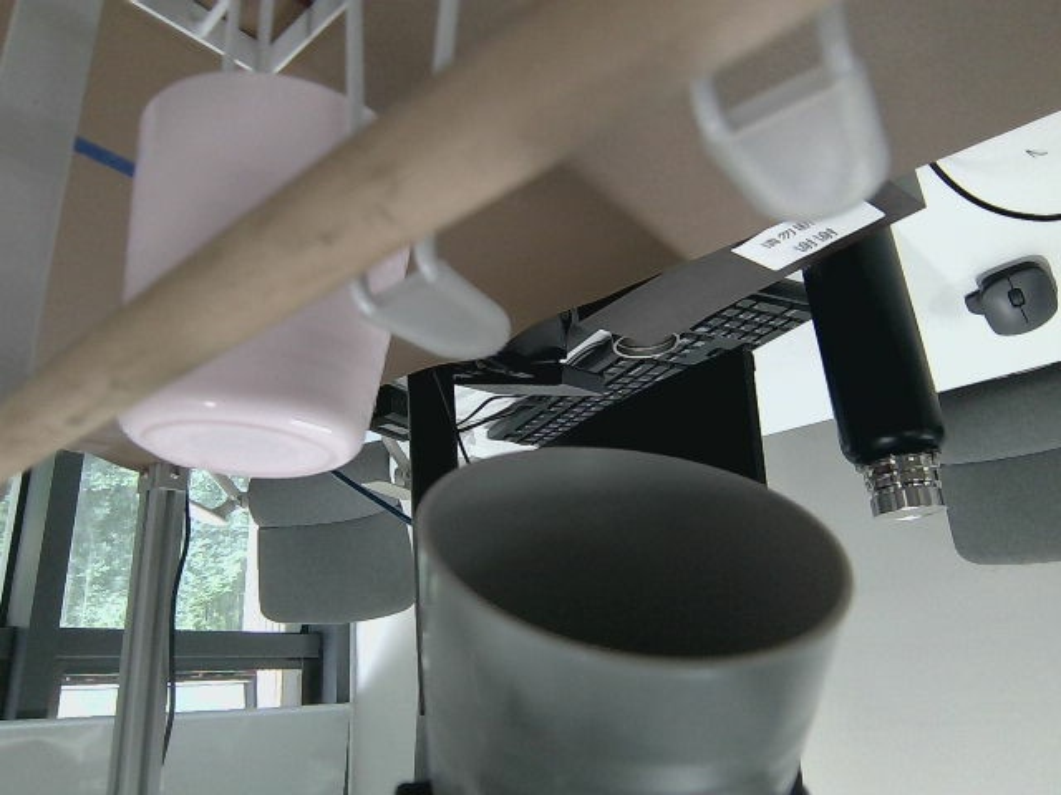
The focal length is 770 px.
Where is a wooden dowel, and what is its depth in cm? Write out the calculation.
Pixel: (380, 217)
Edge pixels: (356, 136), (416, 239)
Span in pixels = sqrt((416 - 356)**2 + (239 - 136)**2) = 119 px
Real span ~ 1.2 cm
Depth = focal length * real span / span in pixels = 770 * 1.2 / 119 = 7.8 cm
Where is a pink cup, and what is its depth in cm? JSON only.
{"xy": [224, 166], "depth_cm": 17.4}
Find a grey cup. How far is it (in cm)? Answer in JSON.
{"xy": [629, 611], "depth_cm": 15.5}
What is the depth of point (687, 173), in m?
0.36
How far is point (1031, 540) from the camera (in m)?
1.78
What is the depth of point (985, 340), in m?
0.84
